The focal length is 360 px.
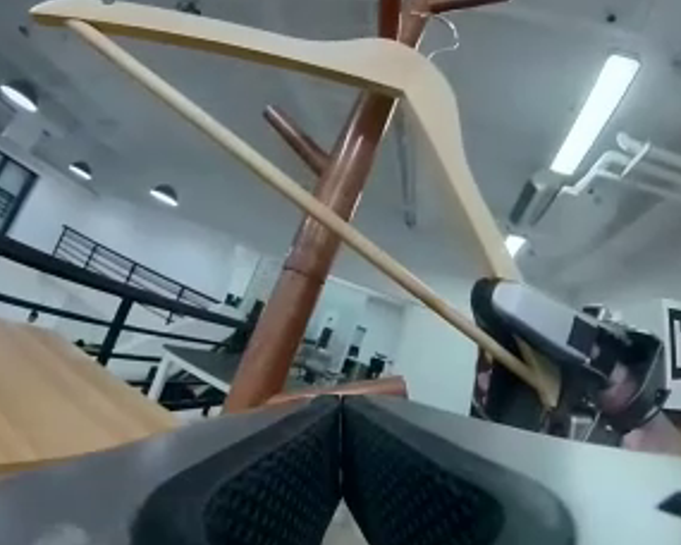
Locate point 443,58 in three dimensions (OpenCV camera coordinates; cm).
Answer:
(80.7, -162.6, 242.4)

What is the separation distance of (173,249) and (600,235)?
7.136 meters

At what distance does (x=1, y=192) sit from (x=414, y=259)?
324.30 inches

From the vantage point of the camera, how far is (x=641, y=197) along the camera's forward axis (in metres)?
2.659

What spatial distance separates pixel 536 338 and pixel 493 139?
3.427 metres

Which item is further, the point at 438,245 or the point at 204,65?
the point at 438,245

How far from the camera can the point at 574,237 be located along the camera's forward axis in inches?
149.20

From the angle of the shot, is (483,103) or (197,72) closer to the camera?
(483,103)

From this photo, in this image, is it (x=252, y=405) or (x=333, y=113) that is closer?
(x=252, y=405)

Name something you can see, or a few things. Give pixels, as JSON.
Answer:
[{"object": "hanger", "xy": [275, 53]}]

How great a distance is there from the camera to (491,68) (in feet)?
7.660

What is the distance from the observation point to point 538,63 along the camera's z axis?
211.7 cm

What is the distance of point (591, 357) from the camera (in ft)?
0.694

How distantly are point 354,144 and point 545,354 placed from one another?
19.9 cm

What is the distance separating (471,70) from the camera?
2428 mm

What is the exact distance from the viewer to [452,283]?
18.487 ft

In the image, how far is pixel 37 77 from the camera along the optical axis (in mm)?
4255

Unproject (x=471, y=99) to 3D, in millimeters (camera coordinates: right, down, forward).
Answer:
(1126, -1440, 2732)
